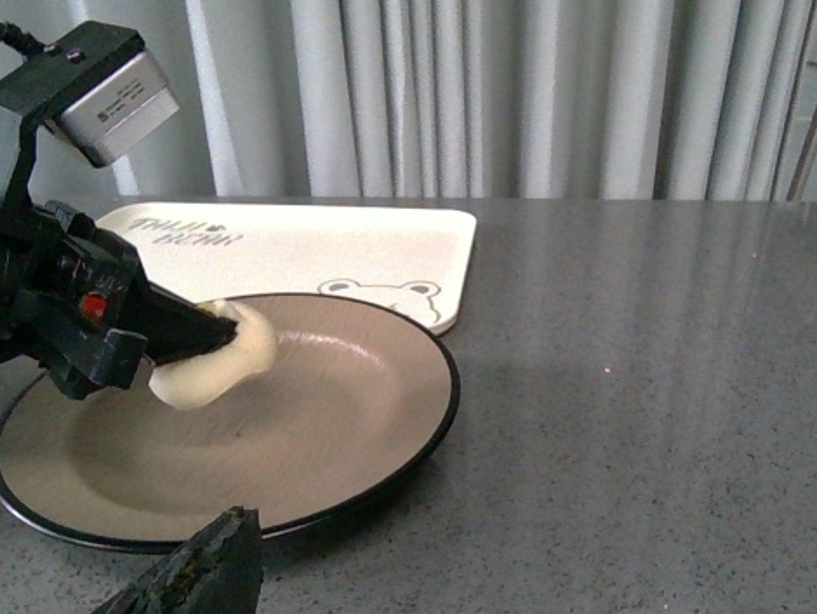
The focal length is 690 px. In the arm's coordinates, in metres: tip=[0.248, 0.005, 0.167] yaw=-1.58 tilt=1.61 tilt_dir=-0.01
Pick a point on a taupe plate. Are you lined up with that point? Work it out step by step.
Taupe plate: at (120, 470)
Going straight down, the gripper lands: below the image
Error right in the image ≈ -0.183 m
Error up in the image ≈ 0.192 m
Image right, in the arm's axes = (cos(yaw), sin(yaw)) = (cos(-1.58), sin(-1.58)) = (-0.009, -1.000)
Image up, in the arm's axes = (-sin(yaw), cos(yaw)) = (1.000, -0.009)
Move = error right · image right + error up · image up = -0.183 · (-0.009, -1.000) + 0.192 · (1.000, -0.009) = (0.194, 0.181) m
Goal = tip + move = (0.248, 0.005) + (0.194, 0.181) = (0.442, 0.186) m
Length of the move = √(0.194² + 0.181²) = 0.265 m
Lined up (within 0.02 m)? 0.265 ≥ 0.02, so no
